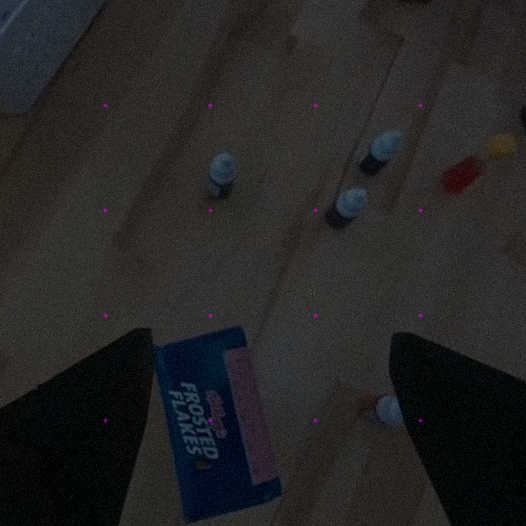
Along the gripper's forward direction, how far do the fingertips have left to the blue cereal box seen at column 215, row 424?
~6.1 centimeters.
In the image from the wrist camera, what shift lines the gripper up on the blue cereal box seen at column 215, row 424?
Left: 1.6 centimeters, down: 6.9 centimeters.
